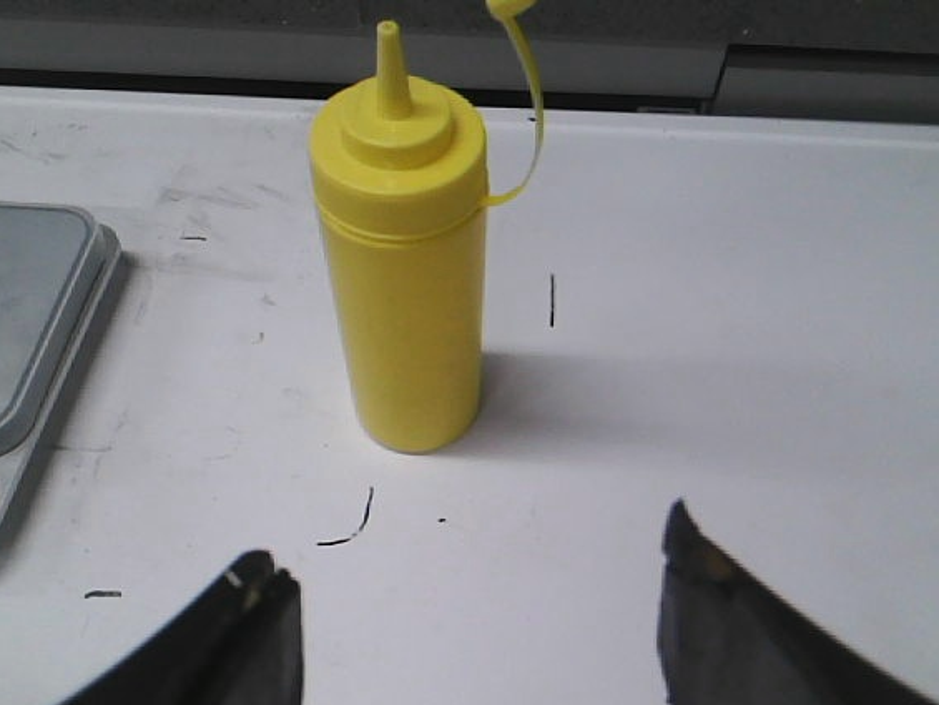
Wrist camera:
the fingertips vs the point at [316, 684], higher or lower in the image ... higher
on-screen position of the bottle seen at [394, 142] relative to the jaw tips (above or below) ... above
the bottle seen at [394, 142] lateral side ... left
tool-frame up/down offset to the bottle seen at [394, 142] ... up: 2 inches
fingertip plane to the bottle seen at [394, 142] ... 7 inches
